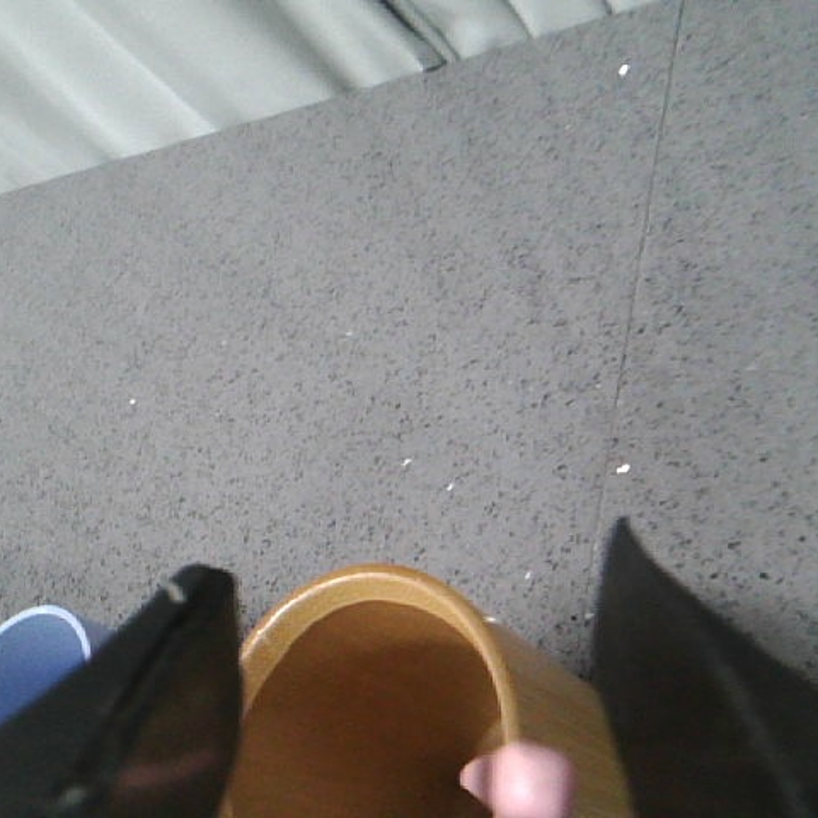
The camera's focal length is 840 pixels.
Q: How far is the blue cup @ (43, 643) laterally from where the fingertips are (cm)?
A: left by 13.4
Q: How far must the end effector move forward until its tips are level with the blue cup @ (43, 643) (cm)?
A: 16.1
